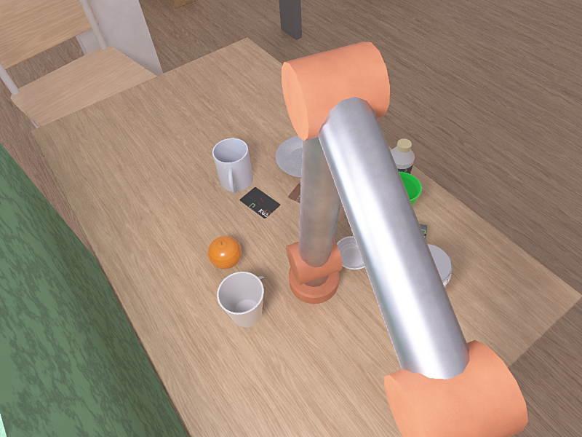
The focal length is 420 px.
Find the distance between the mug at pixel [234, 169] and the camera. Roughly is fine. Say it as you would aloud.
Ninety-five centimetres.

Find which of the card at pixel [260, 202] and the cup at pixel [241, 298] lies farther from the camera.
The card.

Which one is farther, camera-wise: the surface at [514, 184] or the surface at [245, 162]?
The surface at [514, 184].

Which is at a greater distance from the camera, the surface at [78, 66] or the surface at [292, 274]?
The surface at [78, 66].

